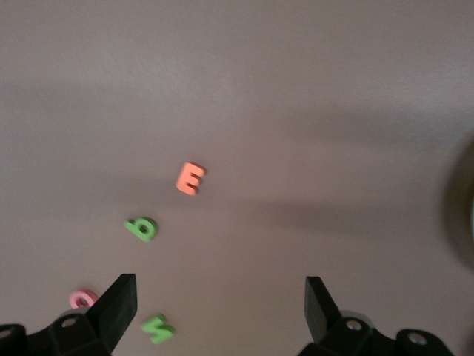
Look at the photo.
narrower than 10 millimetres, the green letter seen at (141, 228)? -> No
The pink letter seen at (84, 299) is how far from the green letter seen at (141, 228)? No need to be exact. Use a full sentence. -> The 3D distance between the green letter seen at (141, 228) and the pink letter seen at (84, 299) comes to 136 millimetres.
How far is the green letter seen at (141, 228) from me, looking through this camera? No need to be exact. Use a full sentence. -> Relative to the camera, the green letter seen at (141, 228) sits at a depth of 325 millimetres.
Guess how far the pink letter seen at (84, 299) is from the lens. No need to be exact. Use a full sentence. -> Looking through the camera, the pink letter seen at (84, 299) is about 363 millimetres away.
